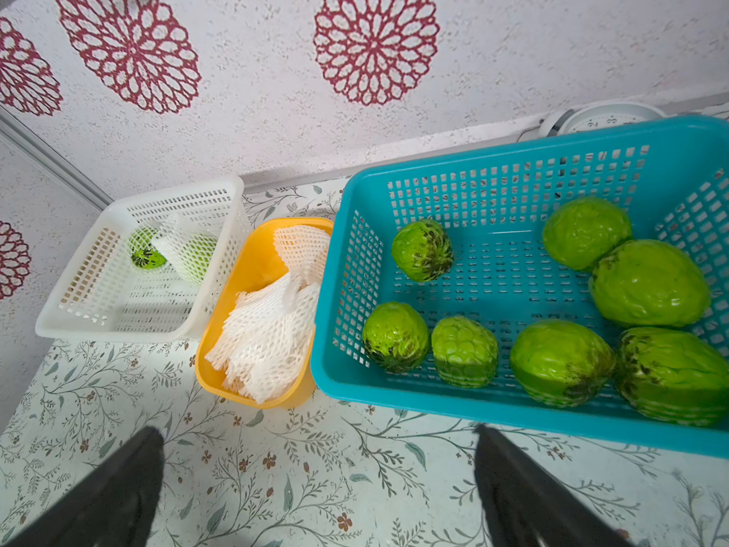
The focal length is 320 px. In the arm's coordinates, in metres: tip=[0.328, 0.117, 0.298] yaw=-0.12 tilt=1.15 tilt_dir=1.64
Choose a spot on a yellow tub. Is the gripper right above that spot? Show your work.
Yellow tub: at (256, 261)
Going straight down, the gripper lands at: (439, 504)
Error right in the picture ≈ -0.212 m
Error up in the picture ≈ 0.294 m
Picture right, in the arm's axes = (cos(yaw), sin(yaw)) = (cos(-0.12), sin(-0.12)) = (0.993, -0.120)
Picture up, in the arm's axes = (-sin(yaw), cos(yaw)) = (0.120, 0.993)
Move = error right × picture right + error up × picture up = -0.212 × (0.993, -0.120) + 0.294 × (0.120, 0.993) = (-0.175, 0.317) m
Target = tip + move = (0.328, 0.117) + (-0.175, 0.317) = (0.153, 0.434) m
Length of the move = √((-0.175)² + 0.317²) = 0.362 m
Lined up (within 0.02 m)? 0.362 ≥ 0.02, so no
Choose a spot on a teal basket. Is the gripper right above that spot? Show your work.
Teal basket: at (512, 421)
Going straight down, the gripper lands at: (439, 504)
Error right in the picture ≈ 0.067 m
Error up in the picture ≈ 0.032 m
Picture right, in the arm's axes = (cos(yaw), sin(yaw)) = (cos(-0.12), sin(-0.12)) = (0.993, -0.120)
Picture up, in the arm's axes = (-sin(yaw), cos(yaw)) = (0.120, 0.993)
Move = error right × picture right + error up × picture up = 0.067 × (0.993, -0.120) + 0.032 × (0.120, 0.993) = (0.070, 0.024) m
Target = tip + move = (0.328, 0.117) + (0.070, 0.024) = (0.398, 0.141) m
Length of the move = √(0.070² + 0.024²) = 0.074 m
Lined up (within 0.02 m)? 0.074 ≥ 0.02, so no
